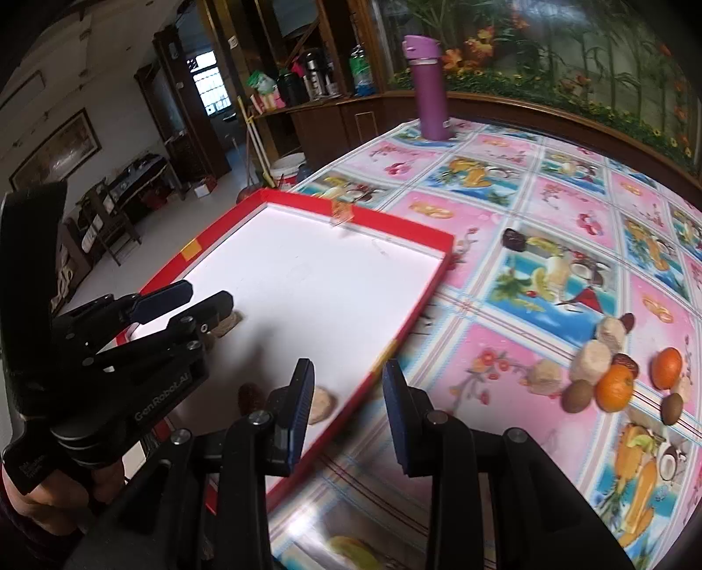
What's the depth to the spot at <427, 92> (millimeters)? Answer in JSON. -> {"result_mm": 375}
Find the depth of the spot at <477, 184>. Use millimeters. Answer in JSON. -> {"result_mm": 309}
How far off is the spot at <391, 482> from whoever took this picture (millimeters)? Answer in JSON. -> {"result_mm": 126}
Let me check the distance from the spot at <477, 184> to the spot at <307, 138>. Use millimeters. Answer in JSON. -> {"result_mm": 1528}
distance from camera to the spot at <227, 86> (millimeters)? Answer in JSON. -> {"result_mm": 1539}
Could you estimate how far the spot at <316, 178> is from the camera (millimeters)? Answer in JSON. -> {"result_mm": 382}
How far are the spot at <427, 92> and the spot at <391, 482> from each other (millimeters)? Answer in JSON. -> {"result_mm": 555}
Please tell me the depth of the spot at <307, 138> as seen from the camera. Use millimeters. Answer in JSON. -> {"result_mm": 1498}
